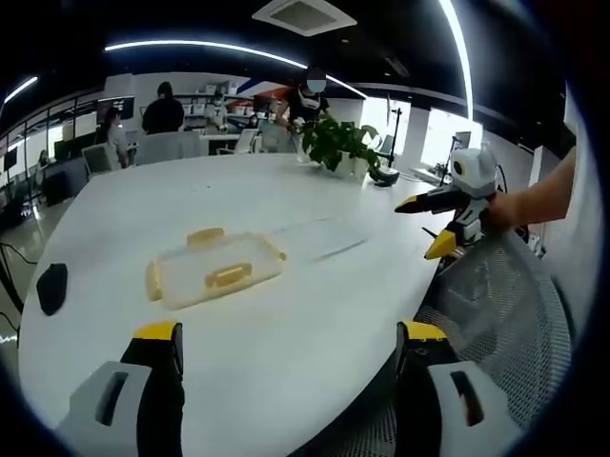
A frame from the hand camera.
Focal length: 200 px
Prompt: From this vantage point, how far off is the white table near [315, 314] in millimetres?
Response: 223 mm

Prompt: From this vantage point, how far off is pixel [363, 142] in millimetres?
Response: 797 mm

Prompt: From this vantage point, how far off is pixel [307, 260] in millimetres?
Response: 314 mm

